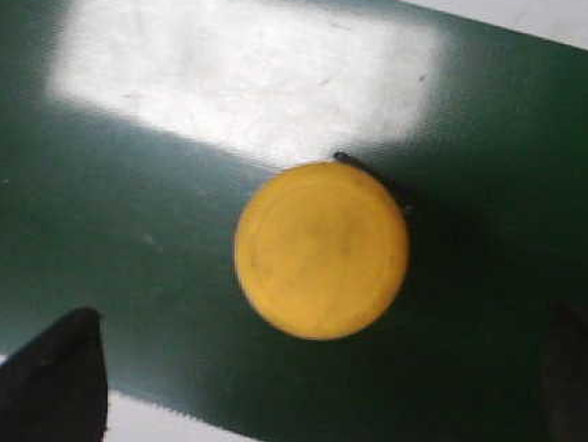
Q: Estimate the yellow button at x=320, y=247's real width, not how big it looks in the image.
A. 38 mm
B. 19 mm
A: A
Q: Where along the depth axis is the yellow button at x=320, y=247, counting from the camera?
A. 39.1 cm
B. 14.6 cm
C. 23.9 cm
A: B
